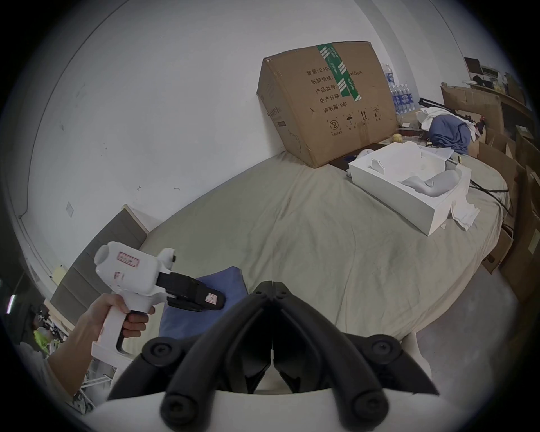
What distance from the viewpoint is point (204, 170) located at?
115.2cm

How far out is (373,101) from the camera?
0.485 meters

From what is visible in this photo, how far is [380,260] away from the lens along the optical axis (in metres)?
0.222

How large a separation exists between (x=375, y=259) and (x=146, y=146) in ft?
5.036

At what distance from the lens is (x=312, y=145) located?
587 millimetres

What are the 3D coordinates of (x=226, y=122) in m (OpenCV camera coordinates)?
(-0.313, -0.677, 1.008)

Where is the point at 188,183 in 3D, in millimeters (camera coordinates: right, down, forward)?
(-661, -268, 1180)

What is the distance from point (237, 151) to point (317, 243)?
1026mm

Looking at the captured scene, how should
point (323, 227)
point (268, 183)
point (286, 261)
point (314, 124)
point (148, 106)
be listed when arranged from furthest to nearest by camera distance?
point (148, 106) → point (268, 183) → point (314, 124) → point (323, 227) → point (286, 261)

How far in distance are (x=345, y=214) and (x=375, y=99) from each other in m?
0.607

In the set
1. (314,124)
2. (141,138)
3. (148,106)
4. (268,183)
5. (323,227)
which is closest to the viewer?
(323,227)

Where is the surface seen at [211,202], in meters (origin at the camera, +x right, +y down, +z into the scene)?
(-0.351, -0.080, 0.915)

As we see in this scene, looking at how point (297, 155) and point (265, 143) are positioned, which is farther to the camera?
point (265, 143)

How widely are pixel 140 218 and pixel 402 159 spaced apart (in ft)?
6.185

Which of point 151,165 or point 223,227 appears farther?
point 151,165

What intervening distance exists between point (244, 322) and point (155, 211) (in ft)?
5.192

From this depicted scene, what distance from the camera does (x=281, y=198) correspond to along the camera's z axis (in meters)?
0.544

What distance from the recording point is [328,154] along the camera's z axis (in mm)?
609

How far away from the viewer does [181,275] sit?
22.7 cm

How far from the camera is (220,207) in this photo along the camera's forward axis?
0.761 m

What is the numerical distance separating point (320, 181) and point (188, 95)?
3.707 feet

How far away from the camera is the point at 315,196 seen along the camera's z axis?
460 millimetres
